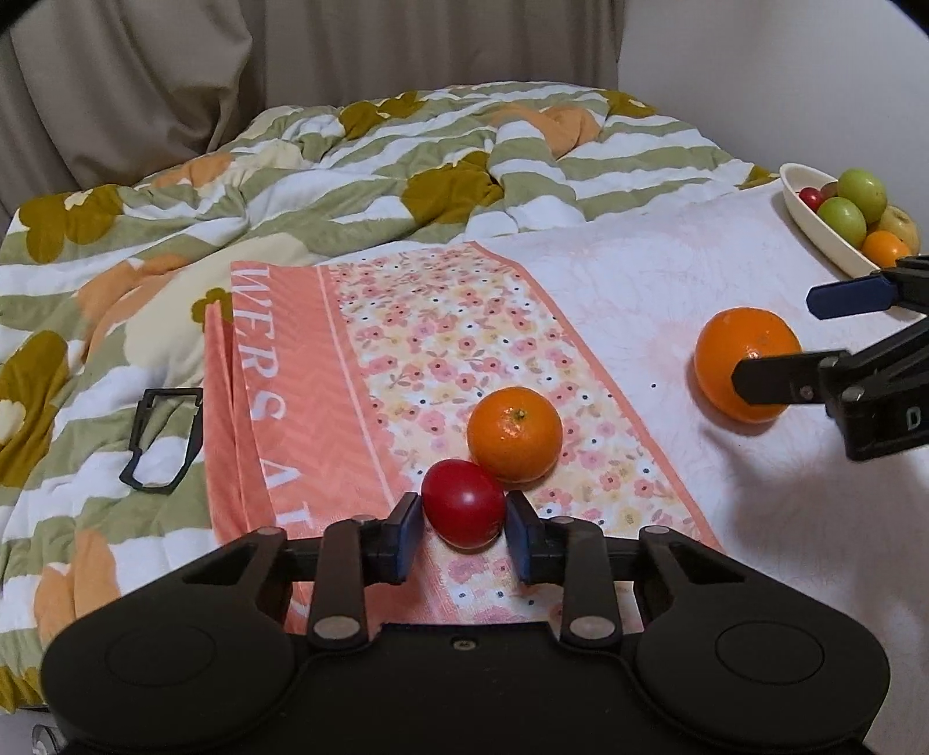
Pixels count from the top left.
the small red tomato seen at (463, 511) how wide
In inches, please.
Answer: 1.3 in
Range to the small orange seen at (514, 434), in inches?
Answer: 6.2 in
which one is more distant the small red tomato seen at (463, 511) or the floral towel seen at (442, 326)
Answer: the floral towel
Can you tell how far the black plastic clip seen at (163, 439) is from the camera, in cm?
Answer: 42.2 cm
